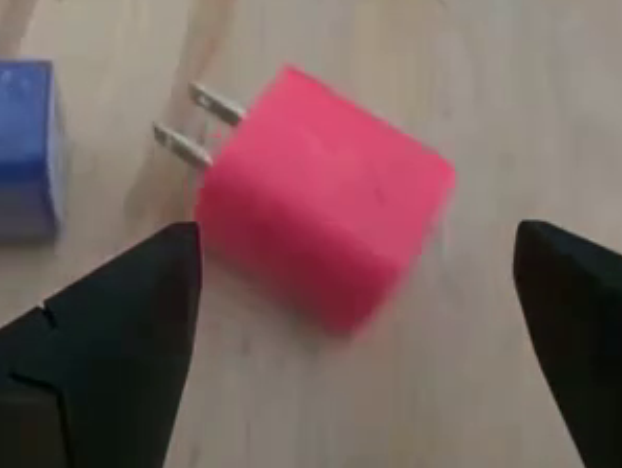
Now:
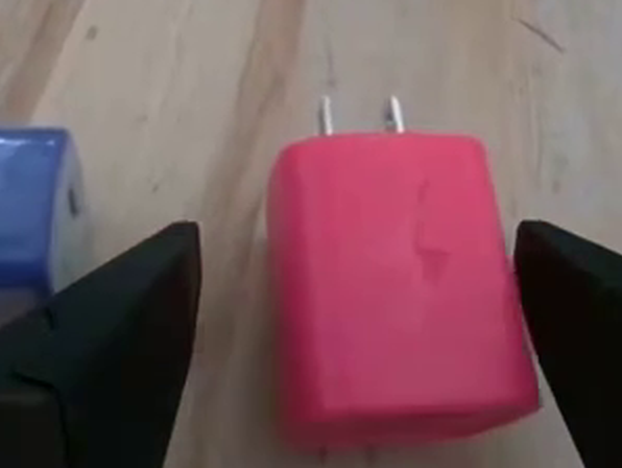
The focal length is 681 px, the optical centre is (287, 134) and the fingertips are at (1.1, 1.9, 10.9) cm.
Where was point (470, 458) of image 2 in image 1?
[378, 341]
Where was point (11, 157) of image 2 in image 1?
[11, 83]
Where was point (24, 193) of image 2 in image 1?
[24, 109]
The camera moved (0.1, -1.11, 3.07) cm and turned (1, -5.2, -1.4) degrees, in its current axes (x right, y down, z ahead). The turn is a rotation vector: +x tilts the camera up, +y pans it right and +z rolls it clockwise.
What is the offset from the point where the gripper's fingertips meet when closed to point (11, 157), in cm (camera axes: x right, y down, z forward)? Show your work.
In image 1: (11, 83)
Lens distortion: small
Corrected for the turn = (11, 83) rotated by (-1, 5.2, 1.4) degrees = (82, 91)
Disparity in x = 82 - 11 = 71 px
Pixels from centre = 82 - 287 = -205 px
Depth = (focal length × move right - pixels from centre × move ahead) / disparity = (681 × 0.1 - (-205) × 3.07) / 71 = (68.1 - (-629.35)) / 71 = 697.45 / 71 = 9.8 cm
Right of the camera = (x - centre x) × depth / focal length = (11 - 287) × 9.8 / 681 = -4.0 cm
Down from the camera = (y - centre y) × depth / focal length = (157 - 134) × 9.8 / 681 = 0.3 cm
From the fingertips = (right, down, depth) - fingertips = (-4.0, 0.3, 9.8) - (1.1, 1.9, 10.9) = (-5.1, -1.6, -1.1) cm
Would the fingertips close on that exact spot? no
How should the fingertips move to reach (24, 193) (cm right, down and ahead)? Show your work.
In image 1: (24, 109)
Lens distortion: small
Corrected for the turn = (24, 109) rotated by (-1, 5.2, 1.4) degrees = (93, 116)
Disparity in y = 116 - 193 = -77 px
Pixels from centre = 116 - 134 = -18 px
Depth = (focal length × move down - pixels from centre × move ahead) / disparity = (681 × (-1.11) - (-18) × 3.07) / (-77) = (-755.91 - (-55.26)) / (-77) = -700.65 / (-77) = 9.1 cm
Right of the camera = (x - centre x) × depth / focal length = (24 - 287) × 9.1 / 681 = -3.5 cm
Down from the camera = (y - centre y) × depth / focal length = (193 - 134) × 9.1 / 681 = 0.8 cm
From the fingertips = (right, down, depth) - fingertips = (-3.5, 0.8, 9.1) - (1.1, 1.9, 10.9) = (-4.6, -1.1, -1.8) cm
Would the fingertips close on that exact spot? maybe
